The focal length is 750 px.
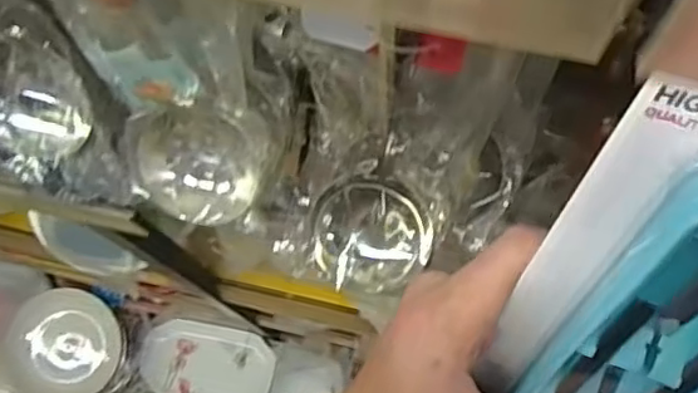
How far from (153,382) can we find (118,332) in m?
0.125

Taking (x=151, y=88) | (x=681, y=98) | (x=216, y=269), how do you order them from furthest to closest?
(x=216, y=269), (x=151, y=88), (x=681, y=98)

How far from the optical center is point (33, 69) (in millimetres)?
415

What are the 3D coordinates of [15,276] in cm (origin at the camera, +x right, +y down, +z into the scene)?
(-66.7, 16.2, 151.6)

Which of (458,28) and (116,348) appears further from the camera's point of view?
(116,348)

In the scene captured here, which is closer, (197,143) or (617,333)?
(617,333)

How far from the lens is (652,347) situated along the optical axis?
242 mm

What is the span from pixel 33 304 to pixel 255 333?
42.8 centimetres

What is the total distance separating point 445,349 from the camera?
0.261 metres

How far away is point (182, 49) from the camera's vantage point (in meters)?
0.349

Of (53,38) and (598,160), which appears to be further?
(53,38)

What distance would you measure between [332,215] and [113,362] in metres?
1.194

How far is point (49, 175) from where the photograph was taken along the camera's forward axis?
1.476 ft

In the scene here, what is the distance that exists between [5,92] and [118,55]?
0.371 feet

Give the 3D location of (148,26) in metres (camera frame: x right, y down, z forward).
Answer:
(-0.085, -0.072, 0.325)

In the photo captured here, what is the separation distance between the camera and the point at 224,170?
0.463 meters

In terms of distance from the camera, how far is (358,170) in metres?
0.432

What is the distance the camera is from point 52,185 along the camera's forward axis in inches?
17.99

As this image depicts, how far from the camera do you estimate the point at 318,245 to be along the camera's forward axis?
0.437 metres

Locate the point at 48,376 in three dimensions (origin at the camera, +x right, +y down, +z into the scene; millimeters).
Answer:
(-581, 348, 1454)

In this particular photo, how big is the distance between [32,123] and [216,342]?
115.8 cm

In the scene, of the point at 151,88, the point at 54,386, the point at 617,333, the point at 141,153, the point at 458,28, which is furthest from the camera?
the point at 54,386

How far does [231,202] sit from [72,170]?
0.095 metres
